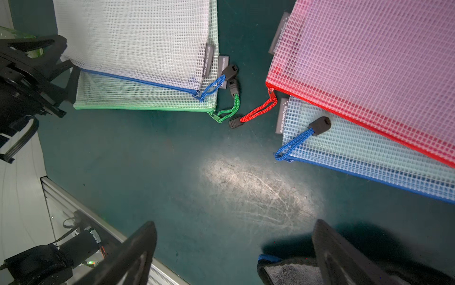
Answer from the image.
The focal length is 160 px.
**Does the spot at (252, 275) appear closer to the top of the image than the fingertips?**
No.

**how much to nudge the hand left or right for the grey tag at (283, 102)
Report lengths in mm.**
Should be 51 millimeters right.

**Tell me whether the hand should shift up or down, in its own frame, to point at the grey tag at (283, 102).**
Go up.

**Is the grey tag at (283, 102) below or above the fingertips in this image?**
The grey tag at (283, 102) appears above the fingertips in the image.

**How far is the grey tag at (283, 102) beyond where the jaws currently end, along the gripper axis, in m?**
About 0.101 meters along the axis.

